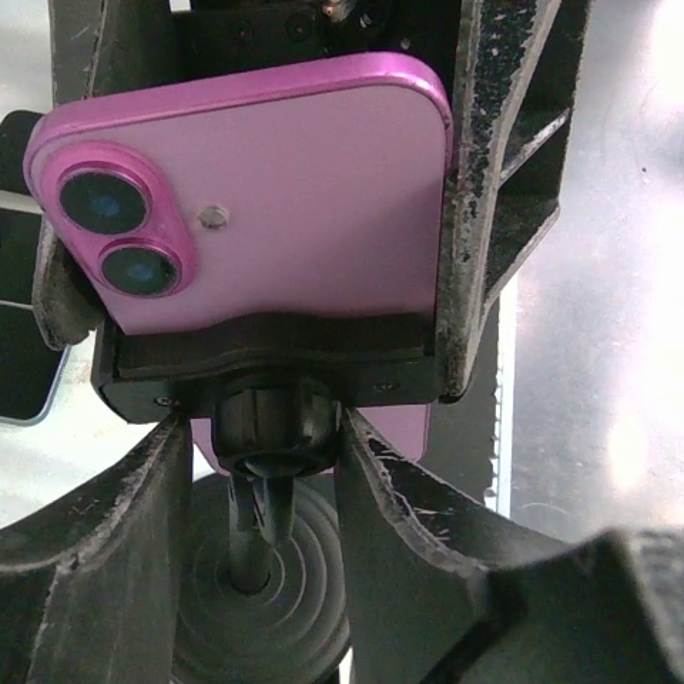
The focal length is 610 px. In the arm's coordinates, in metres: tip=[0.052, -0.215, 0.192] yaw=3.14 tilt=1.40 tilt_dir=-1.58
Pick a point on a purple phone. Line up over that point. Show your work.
Purple phone: pixel (238, 191)
Spot straight below the gripper: (256, 416)
Offset right in the picture ≈ -0.004 m
Offset up in the picture ≈ 0.014 m
Picture right, in the arm's axes = (cos(yaw), sin(yaw)) = (cos(3.14), sin(3.14)) = (-1.000, 0.002)
Picture up, in the arm's axes = (-sin(yaw), cos(yaw)) = (-0.002, -1.000)
Move = offset right * picture right + offset up * picture up = -0.004 * (-1.000, 0.002) + 0.014 * (-0.002, -1.000) = (0.004, -0.014) m
New position = tip + move = (0.052, -0.215) + (0.004, -0.014) = (0.056, -0.229) m
Distance to move = sqrt(0.004^2 + (-0.014)^2) = 0.015 m
Lined up before moving (within 0.02 m)? 0.015 < 0.02, so yes
